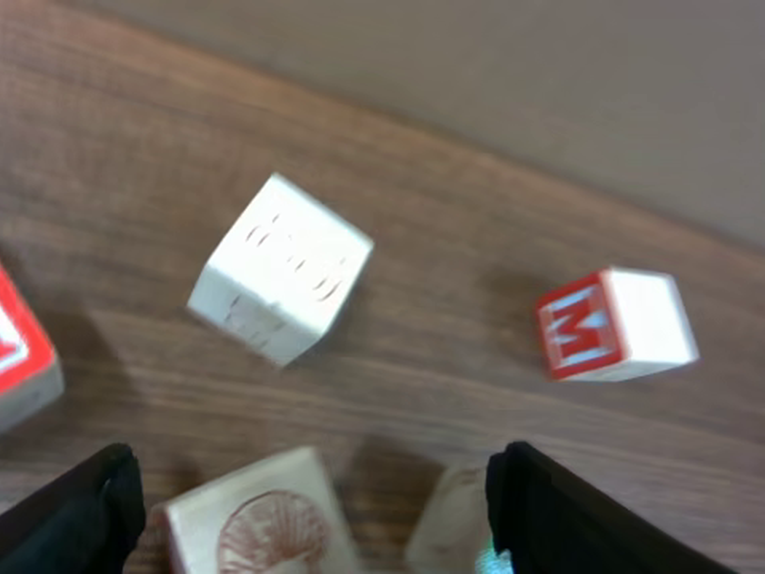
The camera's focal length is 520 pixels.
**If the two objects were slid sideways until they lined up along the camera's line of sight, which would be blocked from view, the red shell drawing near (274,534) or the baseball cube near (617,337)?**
The baseball cube.

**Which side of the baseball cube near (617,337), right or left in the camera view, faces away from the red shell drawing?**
Right.

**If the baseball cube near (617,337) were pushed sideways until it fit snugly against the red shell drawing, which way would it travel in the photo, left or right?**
Left.

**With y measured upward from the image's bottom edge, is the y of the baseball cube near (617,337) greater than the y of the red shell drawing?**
Yes.

